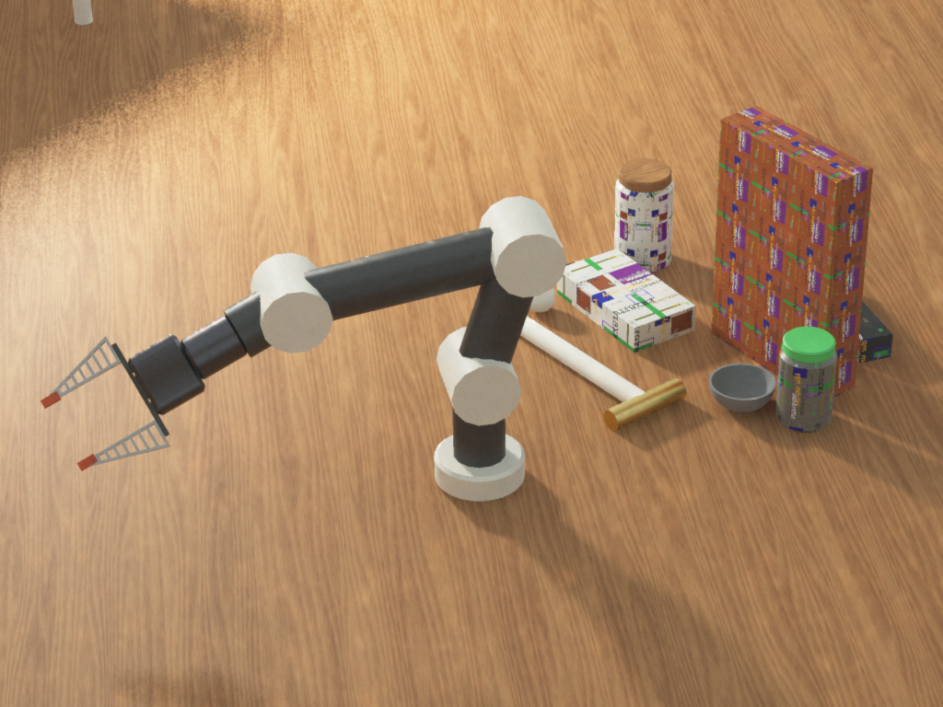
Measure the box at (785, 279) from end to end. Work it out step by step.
True span ≈ 31.4 cm
Opposite edges: (777, 375), (798, 128)
Span in the image = sqrt((798 - 777)^2 + (375 - 128)^2) = 248 px
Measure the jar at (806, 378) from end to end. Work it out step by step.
True span ≈ 12.7 cm
Opposite edges: (803, 432), (809, 326)
Span in the image = sqrt((809 - 803)^2 + (432 - 326)^2) = 106 px
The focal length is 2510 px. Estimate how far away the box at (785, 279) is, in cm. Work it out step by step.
Depth = focal length * true span / span in the image = 2510 * 31.4 / 248 = 317.8 cm
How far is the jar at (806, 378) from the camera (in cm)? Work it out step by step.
Depth = focal length * true span / span in the image = 2510 * 12.7 / 106 = 300.7 cm
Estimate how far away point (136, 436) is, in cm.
300.9
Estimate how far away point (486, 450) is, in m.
2.873
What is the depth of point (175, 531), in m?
2.848
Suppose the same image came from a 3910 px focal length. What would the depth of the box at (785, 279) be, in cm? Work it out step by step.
Depth = focal length * true span / span in the image = 3910 * 31.4 / 248 = 495.1 cm
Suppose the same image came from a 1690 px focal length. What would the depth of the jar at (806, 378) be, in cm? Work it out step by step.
Depth = focal length * true span / span in the image = 1690 * 12.7 / 106 = 202.5 cm
